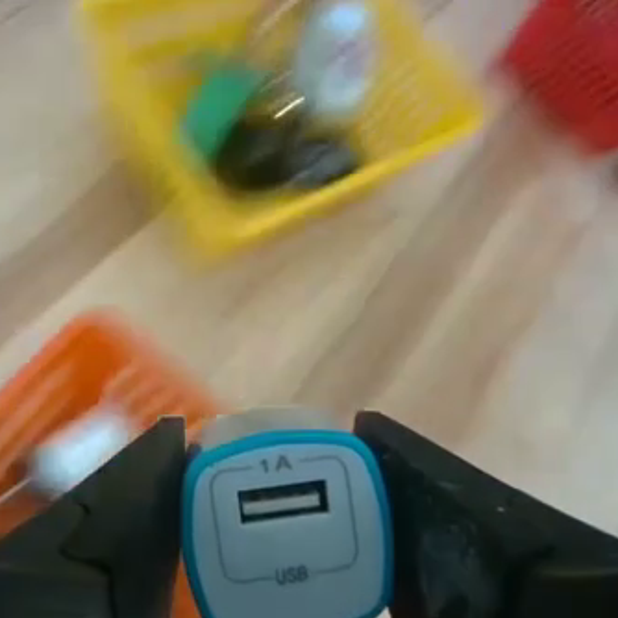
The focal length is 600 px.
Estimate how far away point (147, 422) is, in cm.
19.0
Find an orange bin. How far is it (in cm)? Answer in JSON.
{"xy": [13, 461], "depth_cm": 18.2}
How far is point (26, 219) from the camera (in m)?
0.25
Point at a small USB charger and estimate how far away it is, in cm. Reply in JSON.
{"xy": [285, 537], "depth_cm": 8.2}
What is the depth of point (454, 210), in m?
0.33
